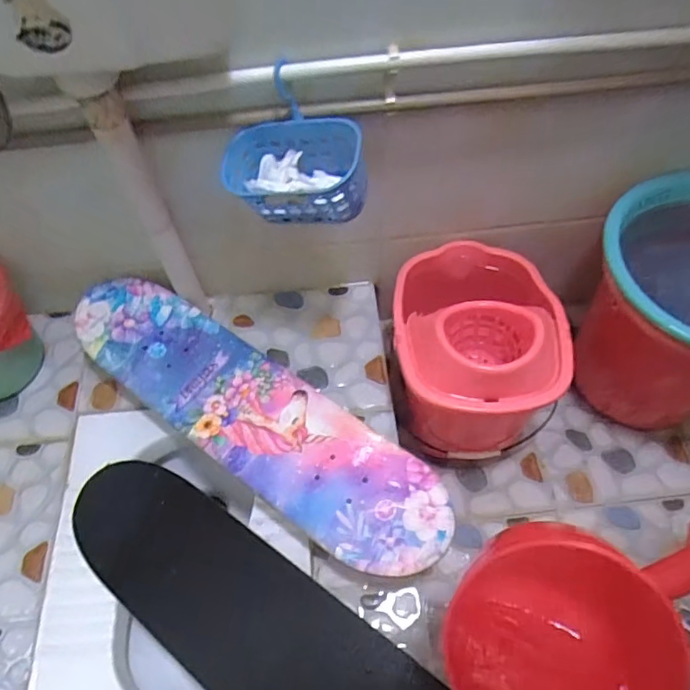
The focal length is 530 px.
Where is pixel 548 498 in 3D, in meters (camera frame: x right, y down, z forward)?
(0.396, 0.299, 1.037)

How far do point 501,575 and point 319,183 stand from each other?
56.9 cm

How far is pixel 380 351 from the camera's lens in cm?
106.8

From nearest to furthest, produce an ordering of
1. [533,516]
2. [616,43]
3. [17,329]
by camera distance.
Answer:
[616,43], [17,329], [533,516]

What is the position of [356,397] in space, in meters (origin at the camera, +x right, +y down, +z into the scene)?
(0.021, 0.099, 1.005)

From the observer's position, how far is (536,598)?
58.5 cm

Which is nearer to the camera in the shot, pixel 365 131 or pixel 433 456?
pixel 365 131

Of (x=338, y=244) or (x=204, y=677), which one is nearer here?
(x=204, y=677)

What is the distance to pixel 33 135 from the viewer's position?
0.733 m

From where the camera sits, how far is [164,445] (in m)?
0.967

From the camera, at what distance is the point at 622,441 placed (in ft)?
3.596

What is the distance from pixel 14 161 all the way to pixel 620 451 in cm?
118.4

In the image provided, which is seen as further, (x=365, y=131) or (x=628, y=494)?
(x=628, y=494)

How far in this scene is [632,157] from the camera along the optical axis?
91.4 cm

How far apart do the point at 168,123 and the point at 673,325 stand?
0.790 metres

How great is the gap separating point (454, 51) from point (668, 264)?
54.9 centimetres

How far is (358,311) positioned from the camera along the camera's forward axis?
3.664 ft

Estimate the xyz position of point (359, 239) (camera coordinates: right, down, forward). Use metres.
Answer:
(0.028, -0.205, 1.042)

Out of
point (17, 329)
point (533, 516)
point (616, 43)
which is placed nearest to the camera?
point (616, 43)

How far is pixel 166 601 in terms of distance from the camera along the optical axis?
77.8 cm

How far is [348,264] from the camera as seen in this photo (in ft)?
3.618

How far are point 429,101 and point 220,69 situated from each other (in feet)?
0.964
